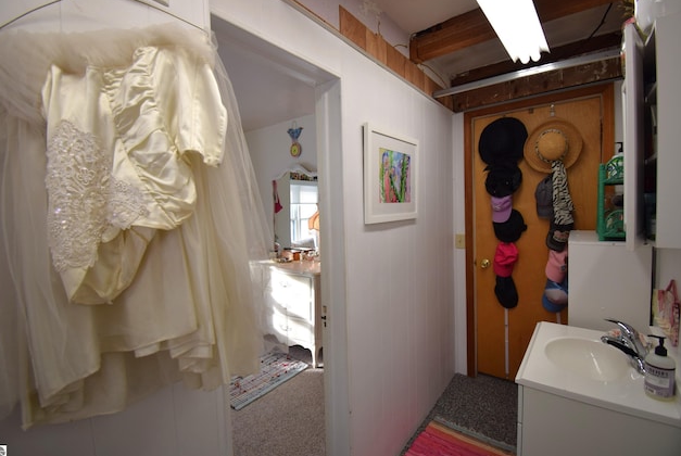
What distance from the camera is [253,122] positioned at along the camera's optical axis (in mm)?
3438

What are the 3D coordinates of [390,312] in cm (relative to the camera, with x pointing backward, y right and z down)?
(-170, 28, 47)

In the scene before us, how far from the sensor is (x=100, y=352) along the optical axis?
0.57 meters

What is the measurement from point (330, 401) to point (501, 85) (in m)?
2.36

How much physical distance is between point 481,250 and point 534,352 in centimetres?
120

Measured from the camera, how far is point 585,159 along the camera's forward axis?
2059mm

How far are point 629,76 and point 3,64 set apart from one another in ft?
4.93

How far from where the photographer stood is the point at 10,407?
51 centimetres

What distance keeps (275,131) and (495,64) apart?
2.31 meters

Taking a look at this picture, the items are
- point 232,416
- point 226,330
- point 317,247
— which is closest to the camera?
point 226,330

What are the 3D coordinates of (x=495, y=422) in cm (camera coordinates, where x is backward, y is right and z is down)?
(-201, 101, 127)

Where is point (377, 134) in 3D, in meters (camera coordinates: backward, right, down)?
(-1.53, 0.18, -0.47)

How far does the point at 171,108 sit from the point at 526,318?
2623 mm

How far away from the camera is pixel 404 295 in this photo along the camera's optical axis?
1.84m

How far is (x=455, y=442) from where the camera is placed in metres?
1.82

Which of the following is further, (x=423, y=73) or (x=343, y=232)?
(x=423, y=73)

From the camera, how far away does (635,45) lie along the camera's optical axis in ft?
3.11

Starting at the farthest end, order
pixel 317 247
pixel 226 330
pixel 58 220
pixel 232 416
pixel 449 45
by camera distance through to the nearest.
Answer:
pixel 317 247 → pixel 232 416 → pixel 449 45 → pixel 226 330 → pixel 58 220

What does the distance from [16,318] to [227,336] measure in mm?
347

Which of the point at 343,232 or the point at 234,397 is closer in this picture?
the point at 343,232

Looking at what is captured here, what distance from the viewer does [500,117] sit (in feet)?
7.65

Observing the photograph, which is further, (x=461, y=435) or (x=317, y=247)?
(x=317, y=247)

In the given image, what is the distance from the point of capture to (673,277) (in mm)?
1149
